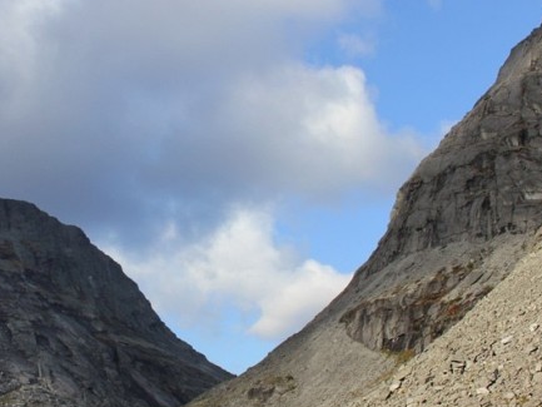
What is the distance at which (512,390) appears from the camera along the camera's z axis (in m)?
64.3

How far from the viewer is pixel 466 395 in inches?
2680

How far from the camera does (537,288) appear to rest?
82.1 m

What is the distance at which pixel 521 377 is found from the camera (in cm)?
6543

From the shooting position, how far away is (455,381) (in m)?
73.1

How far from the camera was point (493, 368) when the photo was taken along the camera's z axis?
69930 mm

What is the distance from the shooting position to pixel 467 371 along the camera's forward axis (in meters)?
73.2

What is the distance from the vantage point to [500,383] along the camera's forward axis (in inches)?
2628
